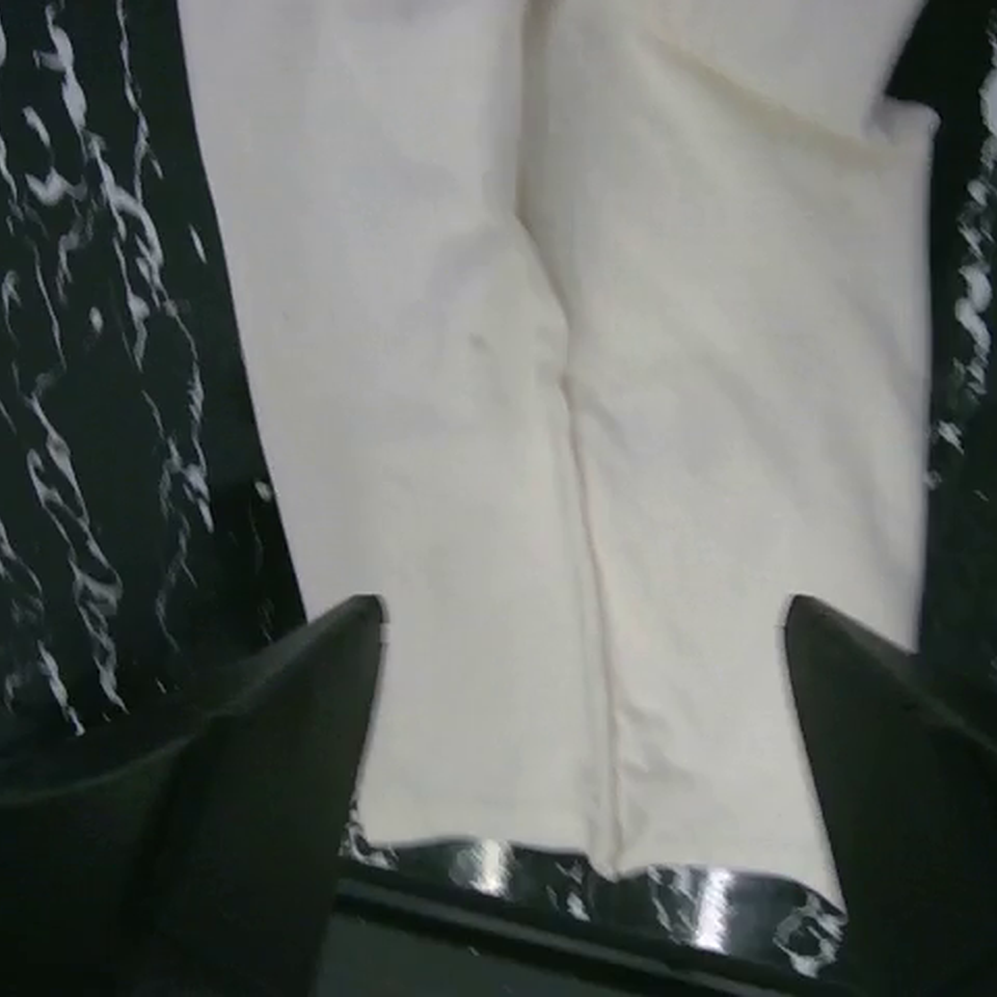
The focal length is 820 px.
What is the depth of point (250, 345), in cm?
30.2
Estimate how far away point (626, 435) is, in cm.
28.1
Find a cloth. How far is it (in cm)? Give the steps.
Location: (588, 437)
Edges: (266, 450), (923, 450)
Span in pixels = 923 - 266 = 657 px
Real span ~ 24.0 cm
Depth = focal length * real span / span in pixels = 820 * 24.0 / 657 = 30.0 cm
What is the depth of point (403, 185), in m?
0.264
